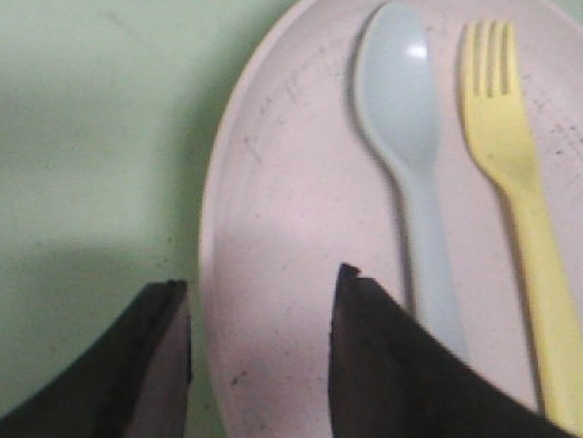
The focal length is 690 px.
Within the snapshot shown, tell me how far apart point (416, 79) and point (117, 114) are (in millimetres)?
90

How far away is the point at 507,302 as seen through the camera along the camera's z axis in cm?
22.6

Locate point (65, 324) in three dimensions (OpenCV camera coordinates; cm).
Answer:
(-5.0, 2.3, 15.4)

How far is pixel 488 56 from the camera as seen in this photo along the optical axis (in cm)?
23.0

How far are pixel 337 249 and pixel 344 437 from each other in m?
0.085

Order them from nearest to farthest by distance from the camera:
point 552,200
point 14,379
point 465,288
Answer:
point 14,379 → point 465,288 → point 552,200

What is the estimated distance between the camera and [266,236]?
18.0 cm

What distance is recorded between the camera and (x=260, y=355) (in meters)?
0.173

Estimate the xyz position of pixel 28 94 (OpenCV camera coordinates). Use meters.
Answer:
(-0.061, -0.029, 0.157)

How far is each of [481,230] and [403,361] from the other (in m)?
0.143

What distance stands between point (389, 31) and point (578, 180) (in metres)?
0.097

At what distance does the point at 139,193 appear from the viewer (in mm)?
168

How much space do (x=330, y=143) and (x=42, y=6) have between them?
3.34 inches

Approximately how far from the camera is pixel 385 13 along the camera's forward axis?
20.0cm

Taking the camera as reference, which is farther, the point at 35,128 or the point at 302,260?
the point at 302,260

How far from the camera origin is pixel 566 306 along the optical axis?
0.224m

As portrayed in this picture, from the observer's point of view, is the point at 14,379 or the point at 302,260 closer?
the point at 14,379

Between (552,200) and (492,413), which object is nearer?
(492,413)

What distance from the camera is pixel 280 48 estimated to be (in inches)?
6.69

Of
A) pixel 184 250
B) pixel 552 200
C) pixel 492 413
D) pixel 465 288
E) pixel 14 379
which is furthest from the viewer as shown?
pixel 552 200

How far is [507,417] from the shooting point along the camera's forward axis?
3.02 inches

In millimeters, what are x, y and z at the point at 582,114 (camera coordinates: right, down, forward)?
(102, -37, 245)

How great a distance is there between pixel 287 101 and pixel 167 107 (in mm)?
32
